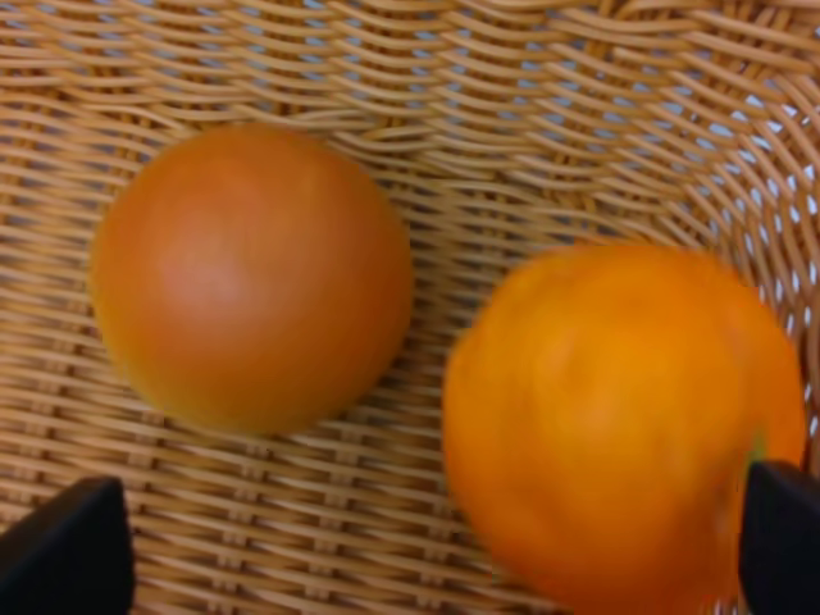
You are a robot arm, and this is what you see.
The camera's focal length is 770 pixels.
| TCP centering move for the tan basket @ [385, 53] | 10 millimeters to the left / 60 millimeters up |
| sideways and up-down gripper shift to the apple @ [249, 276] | 36 millimeters to the left / 22 millimeters up |
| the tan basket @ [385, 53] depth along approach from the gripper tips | 101 millimeters |
